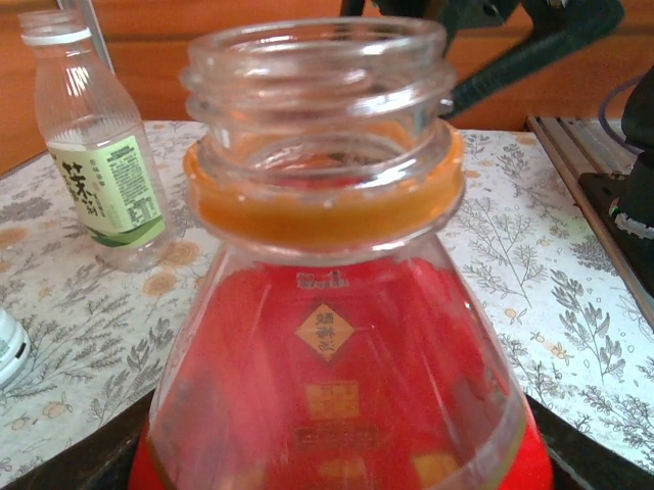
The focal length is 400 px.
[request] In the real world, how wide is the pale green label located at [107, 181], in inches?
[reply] 2.4
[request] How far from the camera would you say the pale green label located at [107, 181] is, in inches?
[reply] 11.7
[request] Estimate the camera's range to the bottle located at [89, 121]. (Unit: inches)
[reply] 11.0
